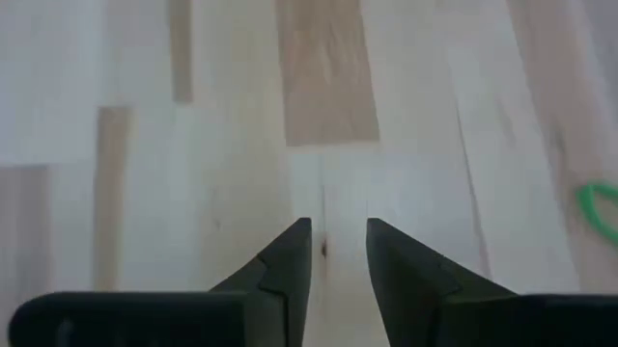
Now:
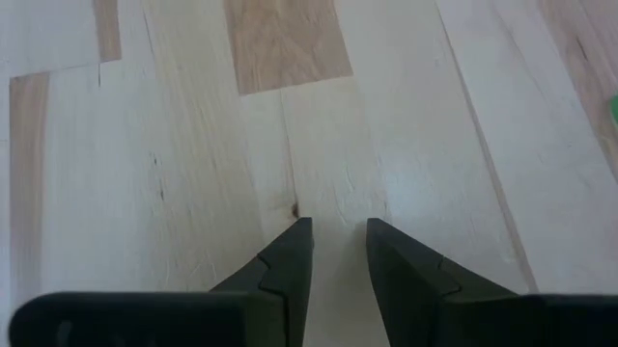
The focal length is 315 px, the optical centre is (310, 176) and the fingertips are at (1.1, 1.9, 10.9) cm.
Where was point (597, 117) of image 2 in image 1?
[566, 200]
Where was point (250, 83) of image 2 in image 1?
[297, 137]
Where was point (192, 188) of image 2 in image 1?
[244, 223]
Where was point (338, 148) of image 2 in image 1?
[362, 200]
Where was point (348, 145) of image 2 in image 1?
[369, 198]
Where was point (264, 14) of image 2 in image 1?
[313, 80]
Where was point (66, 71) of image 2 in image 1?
[145, 108]
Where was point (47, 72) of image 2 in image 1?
[130, 107]
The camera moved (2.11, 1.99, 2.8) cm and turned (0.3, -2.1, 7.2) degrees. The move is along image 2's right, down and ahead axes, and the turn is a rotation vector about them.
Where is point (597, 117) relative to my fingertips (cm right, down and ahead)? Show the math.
In image 1: (566, 200)
Lens distortion: small
Corrected for the turn = (566, 200) rotated by (-0.3, 2.1, -7.2) degrees = (587, 168)
Disparity in y = 168 - 117 = 51 px
Pixels from centre = 168 - 176 = -8 px
Depth = (focal length * move down - pixels from centre * move ahead) / disparity = (315 * 1.99 - (-8) * 2.8) / 51 = (626.85 - (-22.4)) / 51 = 649.25 / 51 = 12.7 cm
Right of the camera = (x - centre x) * depth / focal length = (597 - 310) * 12.7 / 315 = 11.6 cm
Down from the camera = (y - centre y) * depth / focal length = (117 - 176) * 12.7 / 315 = -2.4 cm
Offset = (right, down, depth) - fingertips = (11.6, -2.4, 12.7) - (1.1, 1.9, 10.9) = (10.5, -4.3, 1.8) cm
Between the fingers? no
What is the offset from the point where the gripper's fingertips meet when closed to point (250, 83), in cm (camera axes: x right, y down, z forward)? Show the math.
In image 1: (297, 137)
Lens distortion: small
Corrected for the turn = (297, 137) rotated by (-0.3, 2.1, -7.2) degrees = (304, 140)
Disparity in y = 140 - 83 = 57 px
Pixels from centre = 140 - 176 = -36 px
Depth = (focal length * move down - pixels from centre * move ahead) / disparity = (315 * 1.99 - (-36) * 2.8) / 57 = (626.85 - (-100.8)) / 57 = 727.65 / 57 = 12.8 cm
Right of the camera = (x - centre x) * depth / focal length = (250 - 310) * 12.8 / 315 = -2.4 cm
Down from the camera = (y - centre y) * depth / focal length = (83 - 176) * 12.8 / 315 = -3.8 cm
Offset = (right, down, depth) - fingertips = (-2.4, -3.8, 12.8) - (1.1, 1.9, 10.9) = (-3.5, -5.7, 1.9) cm
Between the fingers? no
